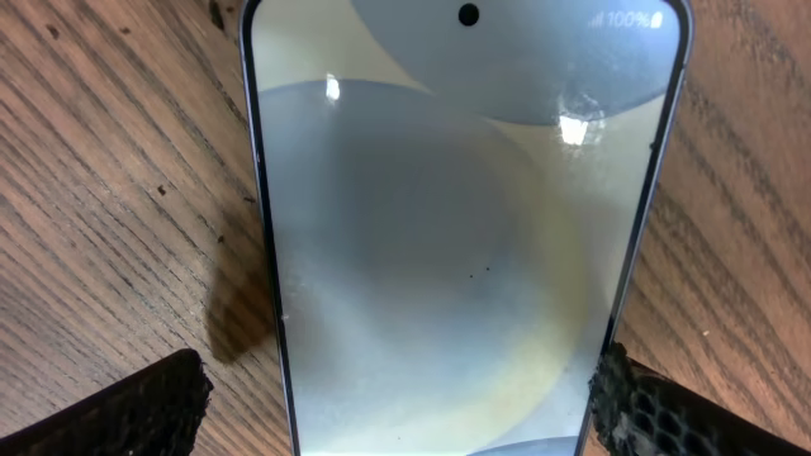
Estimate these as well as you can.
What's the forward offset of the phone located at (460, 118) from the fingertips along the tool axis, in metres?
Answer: 0.009 metres
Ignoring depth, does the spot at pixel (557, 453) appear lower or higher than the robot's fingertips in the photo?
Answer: Lower
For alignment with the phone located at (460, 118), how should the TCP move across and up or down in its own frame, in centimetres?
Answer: Right: 1.1 centimetres / up: 5.7 centimetres
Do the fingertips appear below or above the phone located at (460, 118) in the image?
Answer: Below
